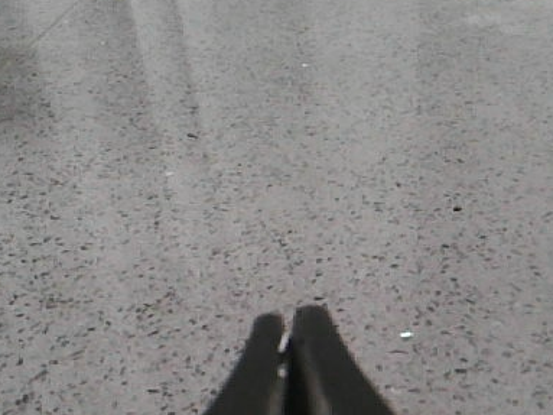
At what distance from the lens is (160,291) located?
237 mm

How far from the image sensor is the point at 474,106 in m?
0.34

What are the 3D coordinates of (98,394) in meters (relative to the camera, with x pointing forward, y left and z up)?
(0.201, 0.049, -0.051)

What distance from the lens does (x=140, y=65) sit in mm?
402

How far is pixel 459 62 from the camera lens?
391 mm

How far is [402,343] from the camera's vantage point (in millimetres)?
213

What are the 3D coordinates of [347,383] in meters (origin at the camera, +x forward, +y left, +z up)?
(0.089, -0.009, -0.022)

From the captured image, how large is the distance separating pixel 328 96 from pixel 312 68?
0.04 meters

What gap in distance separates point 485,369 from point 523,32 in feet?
0.94

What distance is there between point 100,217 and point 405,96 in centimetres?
16.7

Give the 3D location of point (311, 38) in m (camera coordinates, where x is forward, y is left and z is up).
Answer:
(0.432, -0.021, 0.104)

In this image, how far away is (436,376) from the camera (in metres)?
0.20

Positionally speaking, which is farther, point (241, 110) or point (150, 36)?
point (150, 36)

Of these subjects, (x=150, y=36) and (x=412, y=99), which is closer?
(x=412, y=99)

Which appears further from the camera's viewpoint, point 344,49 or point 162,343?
point 344,49

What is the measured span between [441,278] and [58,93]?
0.23 metres

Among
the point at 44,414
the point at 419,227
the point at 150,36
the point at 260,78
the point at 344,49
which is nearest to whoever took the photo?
the point at 44,414

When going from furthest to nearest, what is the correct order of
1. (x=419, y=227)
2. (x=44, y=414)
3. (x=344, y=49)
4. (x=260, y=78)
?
1. (x=344, y=49)
2. (x=260, y=78)
3. (x=419, y=227)
4. (x=44, y=414)

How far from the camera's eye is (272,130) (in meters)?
0.33

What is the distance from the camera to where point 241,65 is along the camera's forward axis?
400 mm

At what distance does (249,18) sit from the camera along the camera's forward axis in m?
0.47

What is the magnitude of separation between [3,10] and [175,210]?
300 mm

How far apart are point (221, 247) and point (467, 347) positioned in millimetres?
92
